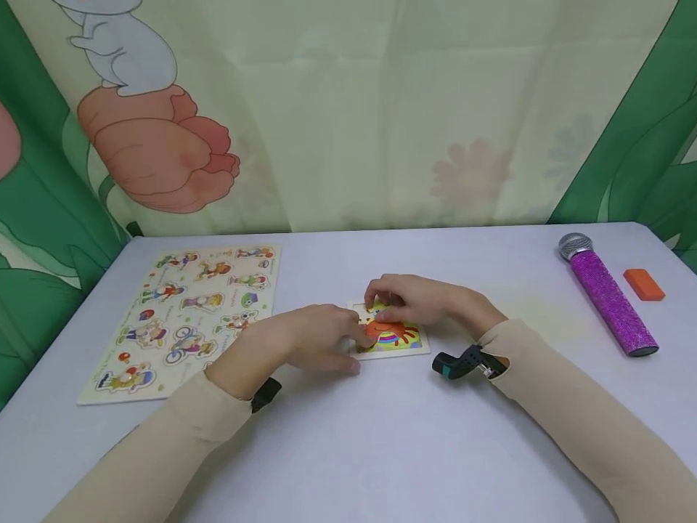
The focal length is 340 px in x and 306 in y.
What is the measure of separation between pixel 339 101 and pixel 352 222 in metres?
0.245

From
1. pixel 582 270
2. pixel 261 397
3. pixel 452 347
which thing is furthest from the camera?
pixel 582 270

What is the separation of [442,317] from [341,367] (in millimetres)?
144

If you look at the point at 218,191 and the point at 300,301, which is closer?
the point at 300,301

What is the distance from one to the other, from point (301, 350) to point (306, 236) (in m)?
0.350

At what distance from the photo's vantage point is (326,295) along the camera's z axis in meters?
0.546

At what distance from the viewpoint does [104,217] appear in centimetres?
63.7

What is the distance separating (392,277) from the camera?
481 mm

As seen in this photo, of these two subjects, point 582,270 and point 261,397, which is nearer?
point 261,397

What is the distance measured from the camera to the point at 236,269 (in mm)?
597

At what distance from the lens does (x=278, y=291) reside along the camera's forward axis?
0.558m

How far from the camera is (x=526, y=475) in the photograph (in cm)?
35.1

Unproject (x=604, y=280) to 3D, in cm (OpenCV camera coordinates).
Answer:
(38.7, 3.2, 48.7)

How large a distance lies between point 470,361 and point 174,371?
380 mm

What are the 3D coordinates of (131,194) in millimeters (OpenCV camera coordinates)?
(-370, -128, 608)

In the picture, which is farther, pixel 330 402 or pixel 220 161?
pixel 220 161

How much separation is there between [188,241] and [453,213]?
51.9 cm

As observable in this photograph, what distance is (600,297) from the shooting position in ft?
1.571

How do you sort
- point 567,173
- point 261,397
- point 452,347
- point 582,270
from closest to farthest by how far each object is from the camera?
point 261,397, point 452,347, point 582,270, point 567,173

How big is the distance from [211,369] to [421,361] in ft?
0.839

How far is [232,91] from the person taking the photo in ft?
1.672

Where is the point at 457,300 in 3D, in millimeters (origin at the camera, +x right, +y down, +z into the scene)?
(134, 54, 408)

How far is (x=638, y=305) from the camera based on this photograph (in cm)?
48.6
